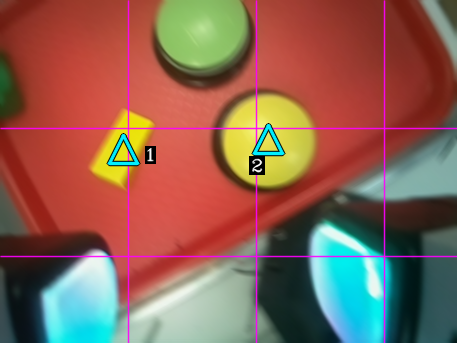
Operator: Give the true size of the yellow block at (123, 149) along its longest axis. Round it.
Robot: 0.06 m.
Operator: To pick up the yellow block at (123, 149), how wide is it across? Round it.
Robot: 0.03 m.
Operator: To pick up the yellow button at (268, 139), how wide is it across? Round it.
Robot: 0.08 m.
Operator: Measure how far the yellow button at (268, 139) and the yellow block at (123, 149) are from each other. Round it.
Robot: 0.12 m.
